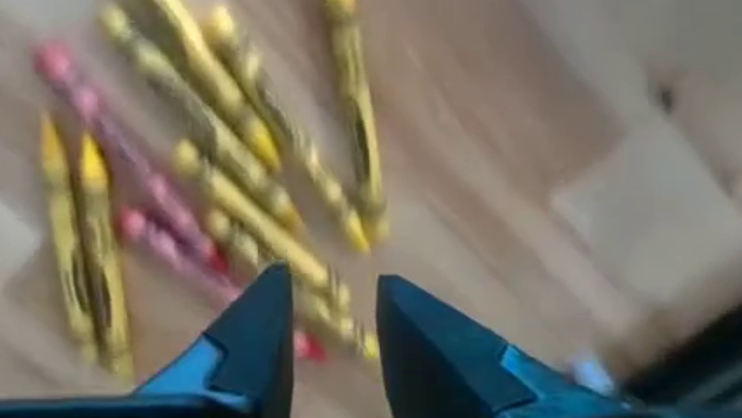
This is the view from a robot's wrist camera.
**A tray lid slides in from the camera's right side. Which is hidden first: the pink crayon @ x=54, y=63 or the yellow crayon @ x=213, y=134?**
the yellow crayon

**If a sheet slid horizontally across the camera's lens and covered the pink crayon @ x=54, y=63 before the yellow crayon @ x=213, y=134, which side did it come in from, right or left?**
left

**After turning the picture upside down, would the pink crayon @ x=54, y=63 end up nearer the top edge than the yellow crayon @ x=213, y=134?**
no

